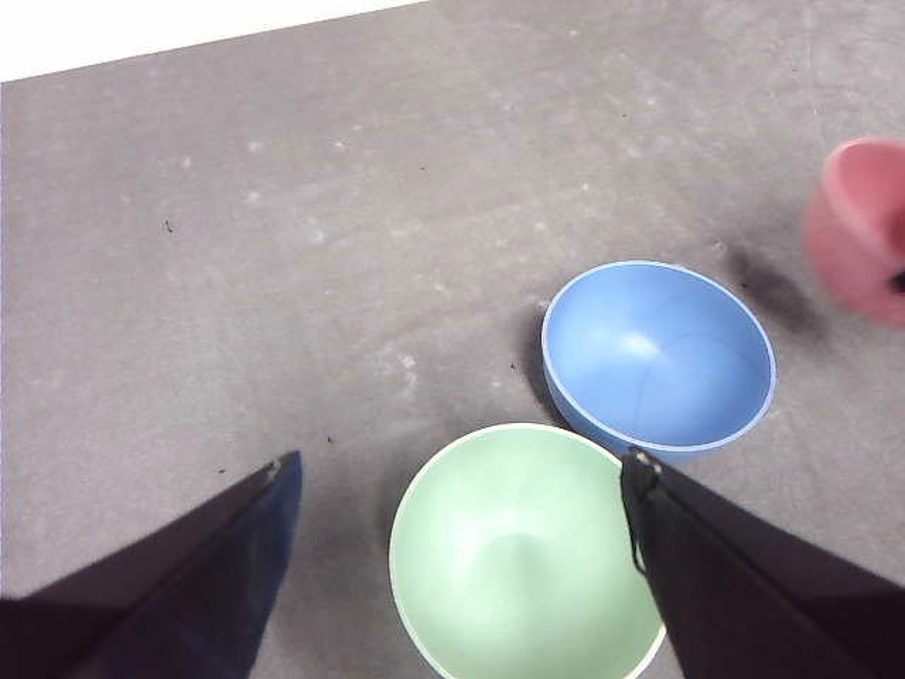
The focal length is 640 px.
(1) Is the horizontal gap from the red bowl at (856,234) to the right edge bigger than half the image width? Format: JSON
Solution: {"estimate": "no"}
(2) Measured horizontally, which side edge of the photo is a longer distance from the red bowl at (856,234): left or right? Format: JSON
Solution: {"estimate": "left"}
